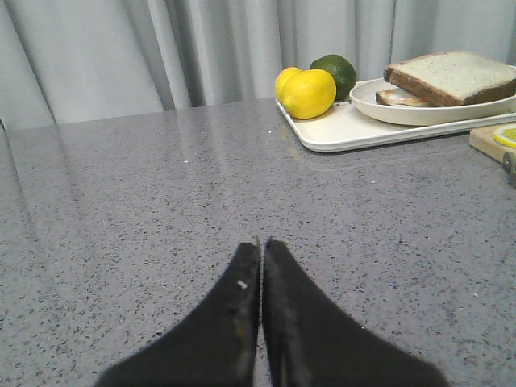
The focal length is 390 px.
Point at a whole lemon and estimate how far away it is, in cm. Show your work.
Position in the image: (309, 92)
Edge pixels: (281, 94), (335, 94)
Size in the image = 335 - 281 = 54 px
Real size ≈ 7.3 cm
Distance from the camera = focal length * real size / size in the image = 390 * 7.3 / 54 = 52.7 cm
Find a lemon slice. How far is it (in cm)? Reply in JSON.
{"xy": [504, 135], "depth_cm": 35.3}
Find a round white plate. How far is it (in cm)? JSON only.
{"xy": [418, 117], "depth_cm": 42.9}
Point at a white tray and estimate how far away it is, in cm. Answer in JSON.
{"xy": [343, 129], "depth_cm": 48.4}
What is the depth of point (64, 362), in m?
0.20
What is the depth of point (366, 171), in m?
0.37
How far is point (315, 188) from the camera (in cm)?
34.7
